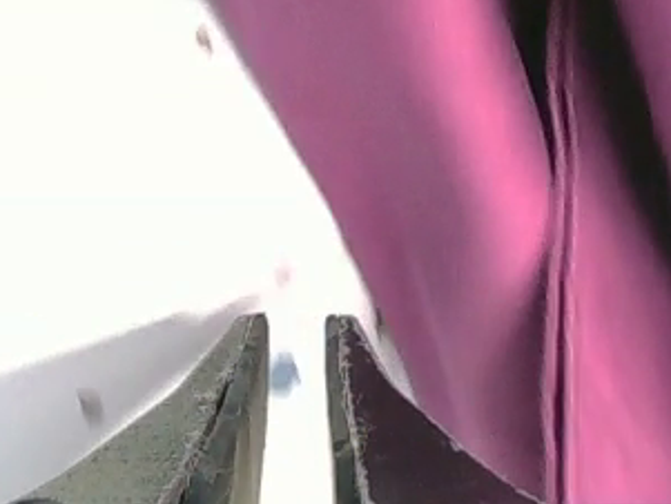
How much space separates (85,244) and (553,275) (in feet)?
0.236

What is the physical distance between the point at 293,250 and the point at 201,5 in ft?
0.168

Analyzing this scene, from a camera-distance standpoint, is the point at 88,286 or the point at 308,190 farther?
the point at 308,190

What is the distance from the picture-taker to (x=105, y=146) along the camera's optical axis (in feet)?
0.441

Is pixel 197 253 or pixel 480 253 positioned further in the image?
pixel 197 253

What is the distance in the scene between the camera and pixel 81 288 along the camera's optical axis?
0.453 ft

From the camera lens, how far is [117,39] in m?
0.131

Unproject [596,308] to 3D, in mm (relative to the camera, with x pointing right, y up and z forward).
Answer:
(41, -9, 137)

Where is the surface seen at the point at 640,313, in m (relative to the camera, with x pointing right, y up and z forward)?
(0.050, -0.010, 0.144)

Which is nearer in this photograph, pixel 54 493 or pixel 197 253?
pixel 54 493

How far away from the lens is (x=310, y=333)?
17.9cm

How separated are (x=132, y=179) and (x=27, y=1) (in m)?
0.032

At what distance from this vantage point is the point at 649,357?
0.483 ft

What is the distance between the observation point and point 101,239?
138 mm

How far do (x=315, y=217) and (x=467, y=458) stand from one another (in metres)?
0.089

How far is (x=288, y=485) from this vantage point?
0.607ft

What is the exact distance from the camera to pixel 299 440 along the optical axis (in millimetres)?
185

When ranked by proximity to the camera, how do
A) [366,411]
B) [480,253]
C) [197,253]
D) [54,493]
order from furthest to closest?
1. [197,253]
2. [480,253]
3. [366,411]
4. [54,493]

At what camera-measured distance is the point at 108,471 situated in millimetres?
84

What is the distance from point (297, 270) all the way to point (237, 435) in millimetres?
76

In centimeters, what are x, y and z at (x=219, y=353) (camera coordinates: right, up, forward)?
(-1.6, -1.4, 12.3)

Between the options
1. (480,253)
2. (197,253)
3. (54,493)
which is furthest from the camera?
(197,253)
